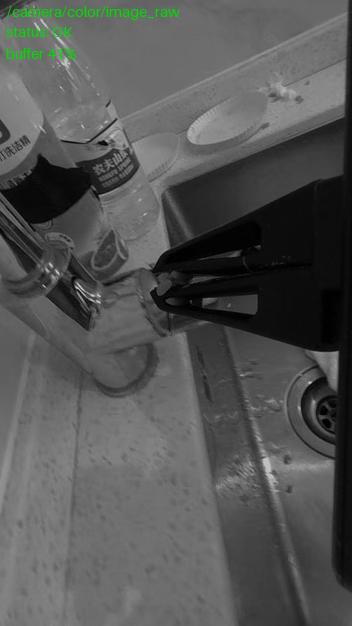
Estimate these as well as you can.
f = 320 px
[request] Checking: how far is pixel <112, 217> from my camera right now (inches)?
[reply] Approx. 11.2 inches
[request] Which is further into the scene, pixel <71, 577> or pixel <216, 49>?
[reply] Pixel <216, 49>
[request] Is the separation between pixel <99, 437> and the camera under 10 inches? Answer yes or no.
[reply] Yes
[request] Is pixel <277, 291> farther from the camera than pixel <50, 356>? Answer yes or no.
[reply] No
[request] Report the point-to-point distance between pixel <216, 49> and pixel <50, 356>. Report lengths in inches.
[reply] Approx. 16.2 inches
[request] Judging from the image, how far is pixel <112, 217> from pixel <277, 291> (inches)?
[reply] Approx. 9.3 inches
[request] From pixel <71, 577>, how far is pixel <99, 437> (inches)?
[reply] Approx. 2.9 inches
